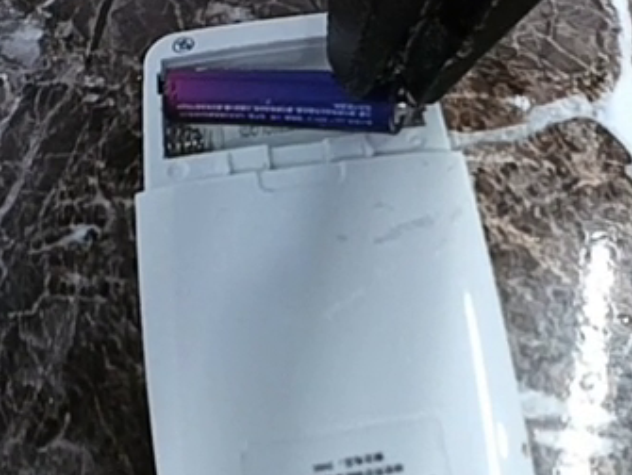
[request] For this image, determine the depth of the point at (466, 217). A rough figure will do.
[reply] 10cm.
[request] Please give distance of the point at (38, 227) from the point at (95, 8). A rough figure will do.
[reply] 5cm.
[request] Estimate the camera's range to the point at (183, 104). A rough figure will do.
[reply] 11cm.
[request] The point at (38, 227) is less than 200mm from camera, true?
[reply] Yes.
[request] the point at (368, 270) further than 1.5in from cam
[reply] Yes.
